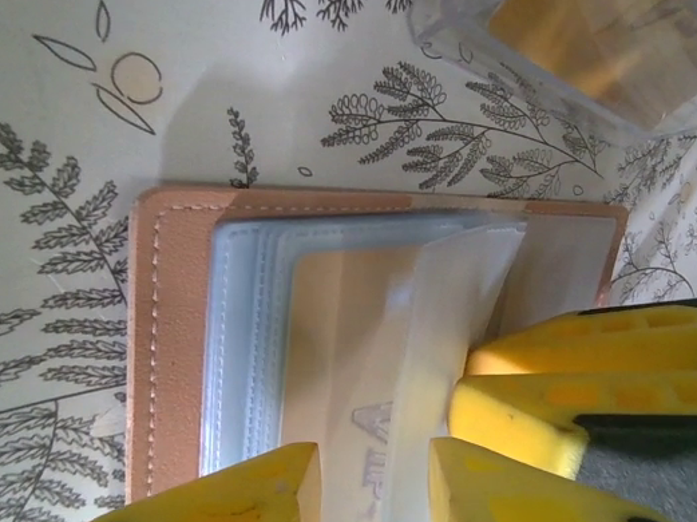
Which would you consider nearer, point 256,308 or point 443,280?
point 256,308

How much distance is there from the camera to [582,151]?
0.16 meters

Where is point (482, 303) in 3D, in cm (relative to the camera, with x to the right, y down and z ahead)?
(3.6, 1.1, 14.0)

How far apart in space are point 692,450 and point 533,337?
2.27 inches

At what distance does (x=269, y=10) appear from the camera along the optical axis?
89mm

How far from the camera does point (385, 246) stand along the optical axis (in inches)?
4.45

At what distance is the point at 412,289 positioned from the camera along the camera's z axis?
0.12 m

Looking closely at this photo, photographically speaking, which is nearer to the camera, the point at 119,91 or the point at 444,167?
the point at 119,91

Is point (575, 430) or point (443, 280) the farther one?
point (443, 280)

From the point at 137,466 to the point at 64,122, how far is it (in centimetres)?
6.0

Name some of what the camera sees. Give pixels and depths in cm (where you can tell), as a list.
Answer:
- clear box (575, 34)
- card holder (175, 341): 9.2 cm

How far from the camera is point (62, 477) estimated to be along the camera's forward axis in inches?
3.52

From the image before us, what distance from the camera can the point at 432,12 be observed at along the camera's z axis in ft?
0.35

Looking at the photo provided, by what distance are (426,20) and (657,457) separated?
0.09 metres

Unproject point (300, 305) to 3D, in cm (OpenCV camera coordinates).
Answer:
(-0.9, 0.9, 10.3)

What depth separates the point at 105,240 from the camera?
0.08m

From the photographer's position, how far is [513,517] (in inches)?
2.76
